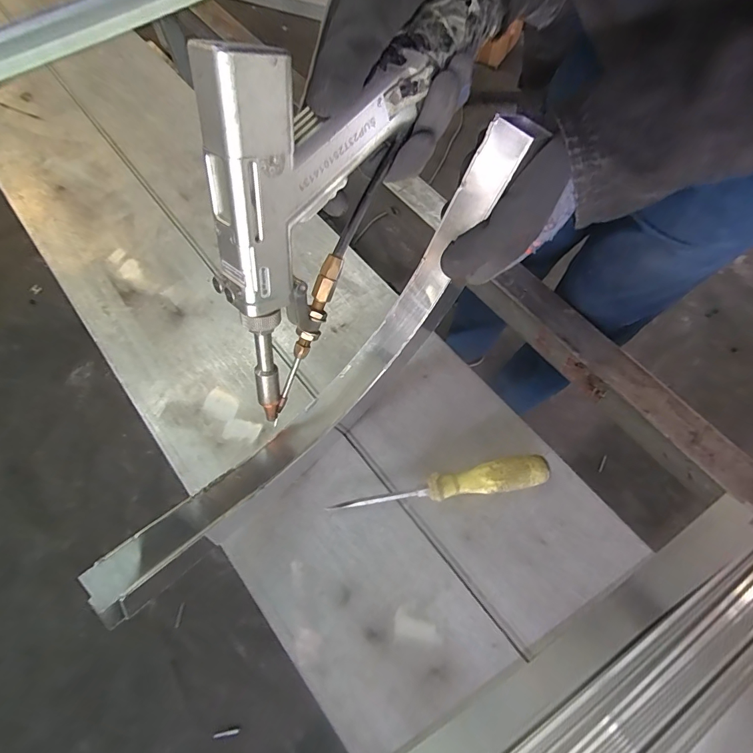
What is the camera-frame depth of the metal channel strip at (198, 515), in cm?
31.1
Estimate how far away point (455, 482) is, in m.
0.36
